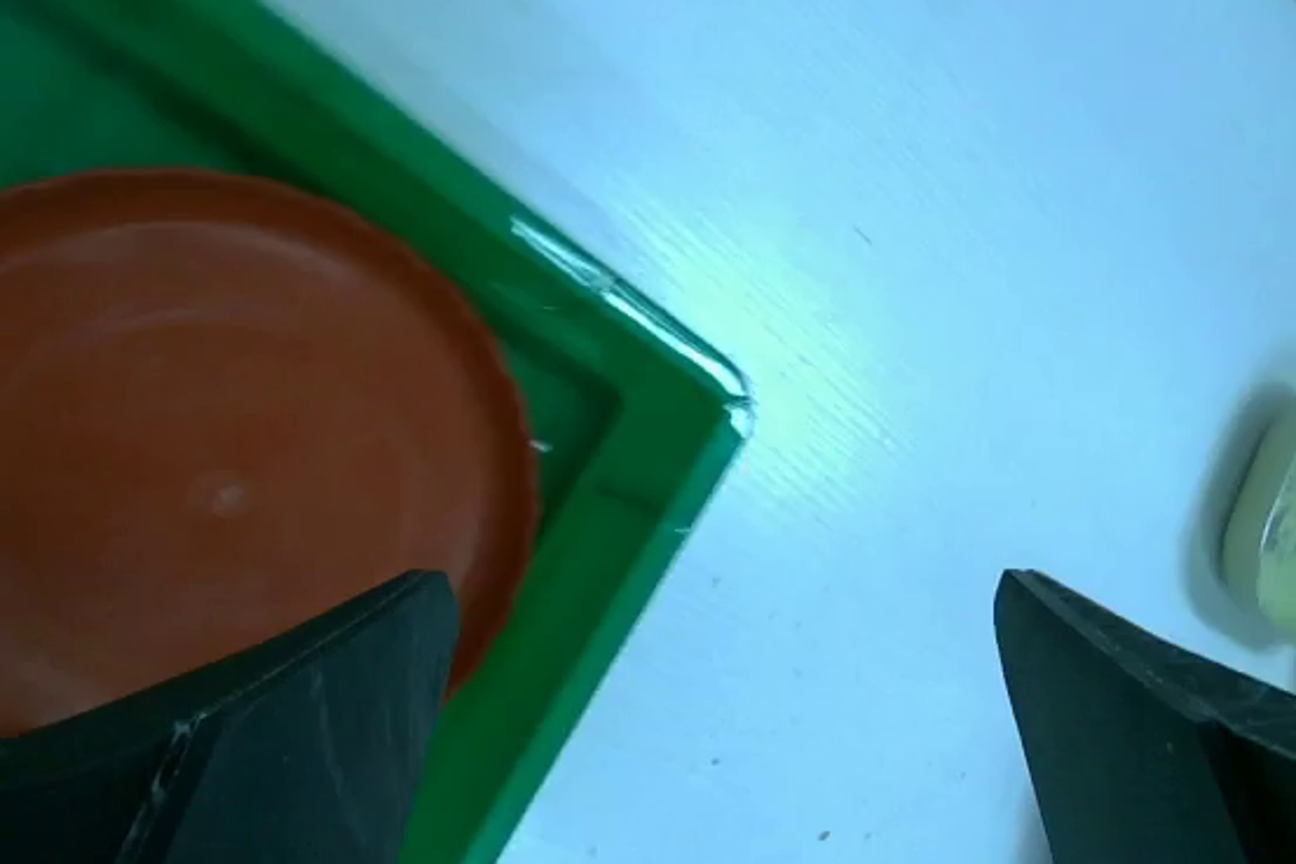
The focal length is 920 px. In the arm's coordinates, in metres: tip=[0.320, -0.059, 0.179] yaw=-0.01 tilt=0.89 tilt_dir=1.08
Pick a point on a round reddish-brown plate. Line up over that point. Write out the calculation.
Round reddish-brown plate: pixel (263, 417)
Going straight down, the gripper lands at: (486, 485)
Offset right in the picture ≈ -0.061 m
Offset up in the picture ≈ 0.023 m
Picture right, in the arm's axes = (cos(yaw), sin(yaw)) = (cos(-0.01), sin(-0.01)) = (1.000, -0.010)
Picture up, in the arm's axes = (-sin(yaw), cos(yaw)) = (0.010, 1.000)
Move = offset right × picture right + offset up × picture up = -0.061 × (1.000, -0.010) + 0.023 × (0.010, 1.000) = (-0.061, 0.024) m
Goal = tip + move = (0.320, -0.059) + (-0.061, 0.024) = (0.259, -0.035) m
Length of the move = √((-0.061)² + 0.024²) = 0.066 m
Already lined up (within 0.02 m)? 0.066 ≥ 0.02, so no
